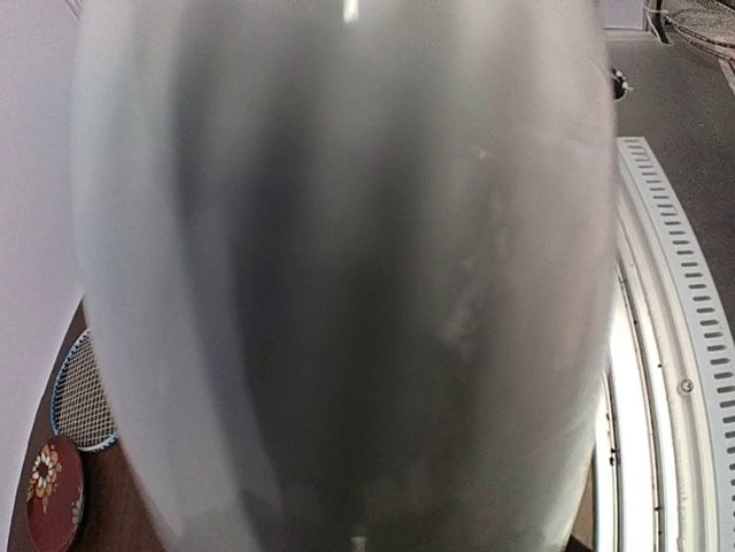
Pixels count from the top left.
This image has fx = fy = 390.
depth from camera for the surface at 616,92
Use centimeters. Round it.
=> ~39 cm.
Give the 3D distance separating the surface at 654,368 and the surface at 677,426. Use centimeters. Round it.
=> ~5 cm.
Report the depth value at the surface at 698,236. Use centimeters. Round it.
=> ~26 cm.
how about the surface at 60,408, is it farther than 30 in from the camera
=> No.
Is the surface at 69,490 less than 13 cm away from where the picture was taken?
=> No.
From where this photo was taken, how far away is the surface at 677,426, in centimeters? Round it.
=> ~20 cm.
